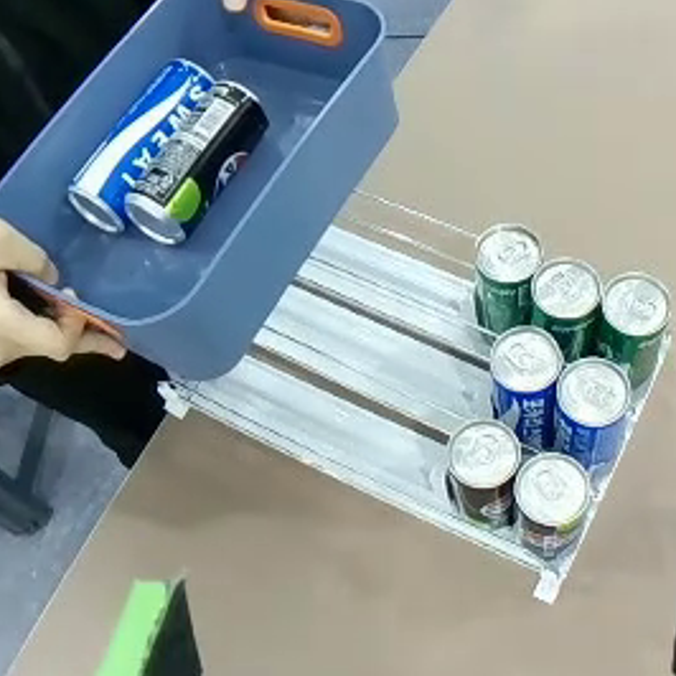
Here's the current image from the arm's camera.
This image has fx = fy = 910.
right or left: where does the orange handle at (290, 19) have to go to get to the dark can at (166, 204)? left
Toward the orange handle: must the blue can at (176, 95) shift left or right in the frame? right
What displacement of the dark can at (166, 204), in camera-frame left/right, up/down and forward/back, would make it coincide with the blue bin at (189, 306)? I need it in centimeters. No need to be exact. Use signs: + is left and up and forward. -4, -7, -7
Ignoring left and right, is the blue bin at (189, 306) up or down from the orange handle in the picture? down
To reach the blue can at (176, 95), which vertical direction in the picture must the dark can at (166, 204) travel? up
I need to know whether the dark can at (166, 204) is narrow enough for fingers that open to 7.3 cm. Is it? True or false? true
